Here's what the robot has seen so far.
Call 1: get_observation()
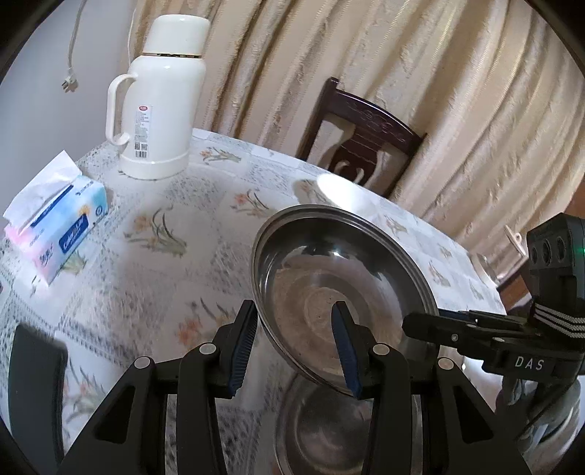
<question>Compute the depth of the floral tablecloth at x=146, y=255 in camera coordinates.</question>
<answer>I'd say 8.0 in.</answer>
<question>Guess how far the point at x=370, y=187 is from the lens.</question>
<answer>Roughly 32.7 in.</answer>
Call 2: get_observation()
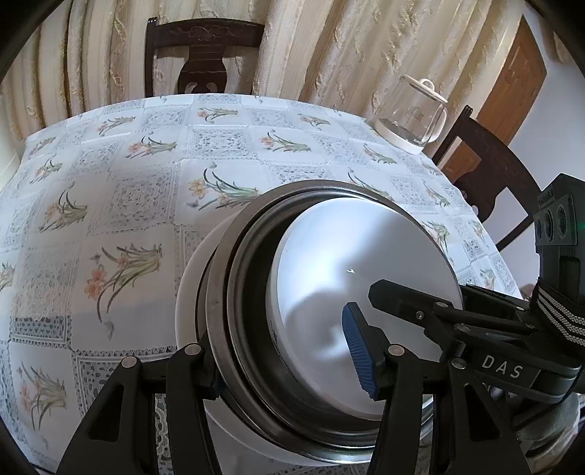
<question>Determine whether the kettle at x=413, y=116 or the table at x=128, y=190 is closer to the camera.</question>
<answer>The table is nearer.</answer>
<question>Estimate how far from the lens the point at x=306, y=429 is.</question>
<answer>I'd say 2.6 in.</answer>
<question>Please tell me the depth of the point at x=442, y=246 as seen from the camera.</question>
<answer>It's 11.3 in away.</answer>
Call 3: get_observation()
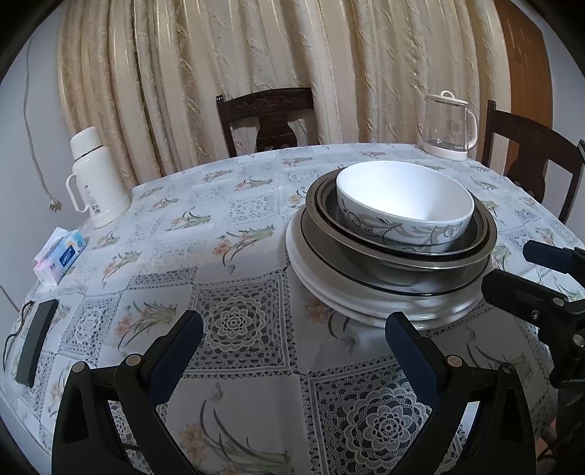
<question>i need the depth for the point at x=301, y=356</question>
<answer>I'd say 5.9 in.</answer>
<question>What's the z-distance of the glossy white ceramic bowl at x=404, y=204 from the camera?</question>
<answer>Roughly 7.8 in.</answer>
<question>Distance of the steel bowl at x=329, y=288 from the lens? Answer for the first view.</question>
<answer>That's 7.2 in.</answer>
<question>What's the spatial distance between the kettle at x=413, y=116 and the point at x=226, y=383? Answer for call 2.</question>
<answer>roughly 25.7 in</answer>
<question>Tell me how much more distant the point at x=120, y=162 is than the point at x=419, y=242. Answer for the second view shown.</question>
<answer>3.5 in more distance.</answer>
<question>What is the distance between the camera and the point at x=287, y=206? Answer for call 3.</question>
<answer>13.0 in from the camera.</answer>
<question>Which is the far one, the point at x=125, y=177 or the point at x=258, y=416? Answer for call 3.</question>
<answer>The point at x=125, y=177 is the more distant one.</answer>
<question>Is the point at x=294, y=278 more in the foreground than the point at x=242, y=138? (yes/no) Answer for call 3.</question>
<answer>yes</answer>
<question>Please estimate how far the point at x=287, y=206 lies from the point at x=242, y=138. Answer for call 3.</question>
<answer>Best guess: 26.3 in.</answer>
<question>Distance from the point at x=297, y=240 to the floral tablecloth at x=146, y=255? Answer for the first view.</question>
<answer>My estimate is 6.4 in.</answer>
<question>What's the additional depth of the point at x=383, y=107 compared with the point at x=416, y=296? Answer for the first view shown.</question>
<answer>Estimated 17.4 in.</answer>
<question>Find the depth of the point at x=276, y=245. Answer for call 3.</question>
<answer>10.2 in.</answer>
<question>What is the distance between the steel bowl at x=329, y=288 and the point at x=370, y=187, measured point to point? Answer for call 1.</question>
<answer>Around 29.7 in, point to point.</answer>
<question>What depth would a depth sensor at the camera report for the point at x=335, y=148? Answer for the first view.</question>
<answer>29.1 in or so.</answer>
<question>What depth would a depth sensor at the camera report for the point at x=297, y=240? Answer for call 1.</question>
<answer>Somewhere near 6.7 in.</answer>
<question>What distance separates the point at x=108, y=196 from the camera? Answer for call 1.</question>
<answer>Close to 8.8 in.</answer>
